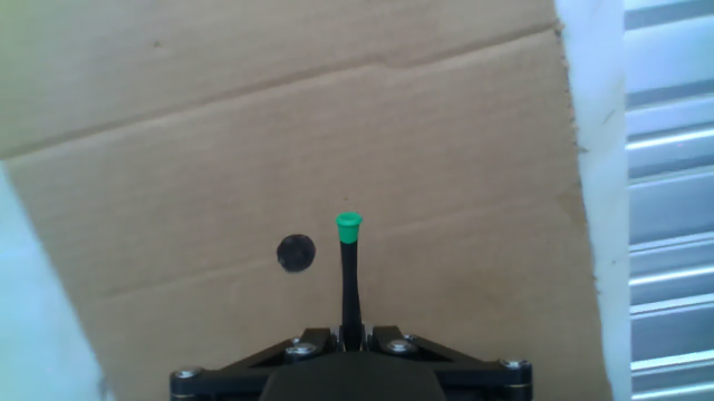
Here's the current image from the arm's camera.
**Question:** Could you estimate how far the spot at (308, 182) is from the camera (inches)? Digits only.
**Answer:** 10.4

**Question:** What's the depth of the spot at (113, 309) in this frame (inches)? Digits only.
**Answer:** 11.3

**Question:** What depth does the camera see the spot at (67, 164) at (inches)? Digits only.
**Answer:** 10.3

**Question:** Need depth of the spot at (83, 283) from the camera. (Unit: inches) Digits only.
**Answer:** 11.1

